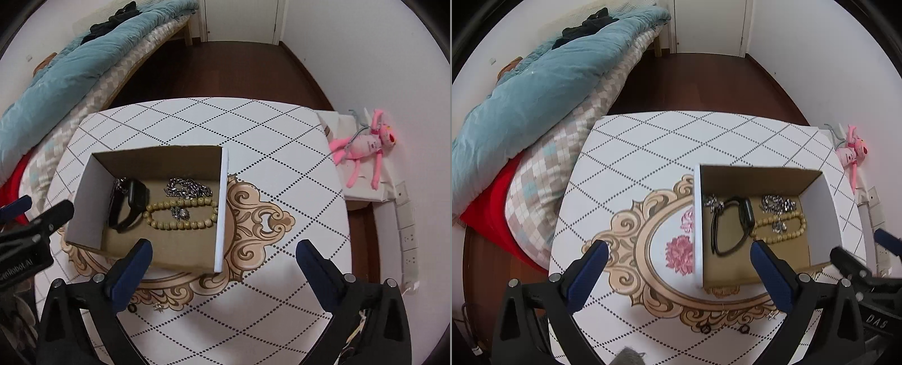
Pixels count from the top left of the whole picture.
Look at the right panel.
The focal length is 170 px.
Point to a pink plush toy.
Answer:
(854, 149)

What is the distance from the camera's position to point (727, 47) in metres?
1.451

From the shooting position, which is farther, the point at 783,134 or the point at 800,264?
the point at 783,134

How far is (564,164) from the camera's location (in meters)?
0.282

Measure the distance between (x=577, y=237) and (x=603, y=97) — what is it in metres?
0.367

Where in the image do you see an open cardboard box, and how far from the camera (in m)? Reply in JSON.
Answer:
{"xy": [758, 180], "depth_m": 0.188}

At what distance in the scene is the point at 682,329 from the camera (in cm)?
15.2

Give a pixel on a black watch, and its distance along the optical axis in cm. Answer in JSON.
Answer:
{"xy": [747, 214], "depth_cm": 18.2}

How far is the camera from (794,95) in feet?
3.032

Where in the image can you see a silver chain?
[778,203]

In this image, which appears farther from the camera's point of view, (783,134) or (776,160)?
(783,134)

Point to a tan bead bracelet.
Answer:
(794,217)

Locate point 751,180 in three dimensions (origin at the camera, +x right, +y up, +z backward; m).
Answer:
(0.086, 0.012, -0.189)

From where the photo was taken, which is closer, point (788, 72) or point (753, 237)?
point (753, 237)

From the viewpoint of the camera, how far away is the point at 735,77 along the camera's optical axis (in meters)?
1.225

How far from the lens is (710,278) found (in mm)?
179

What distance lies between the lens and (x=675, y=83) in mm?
1156

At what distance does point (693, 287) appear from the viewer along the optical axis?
0.176 metres

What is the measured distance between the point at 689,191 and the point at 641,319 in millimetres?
178

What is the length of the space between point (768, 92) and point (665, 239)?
1481mm

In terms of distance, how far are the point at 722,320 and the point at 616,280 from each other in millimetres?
136

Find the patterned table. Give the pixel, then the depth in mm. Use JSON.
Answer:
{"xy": [655, 140], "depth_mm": 279}

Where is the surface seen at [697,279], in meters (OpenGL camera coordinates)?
(0.015, -0.069, -0.120)
